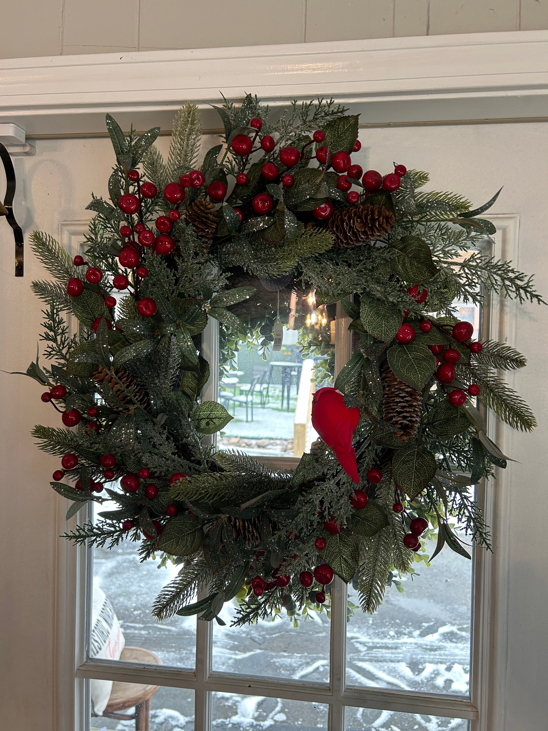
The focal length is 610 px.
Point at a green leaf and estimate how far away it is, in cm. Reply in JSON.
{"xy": [413, 468], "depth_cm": 71.4}
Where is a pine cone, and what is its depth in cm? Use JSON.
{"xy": [400, 405], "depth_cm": 73.1}
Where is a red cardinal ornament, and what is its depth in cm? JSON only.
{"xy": [336, 427], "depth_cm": 68.5}
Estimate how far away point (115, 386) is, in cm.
75.4
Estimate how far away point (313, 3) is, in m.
0.84
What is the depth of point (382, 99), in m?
0.79
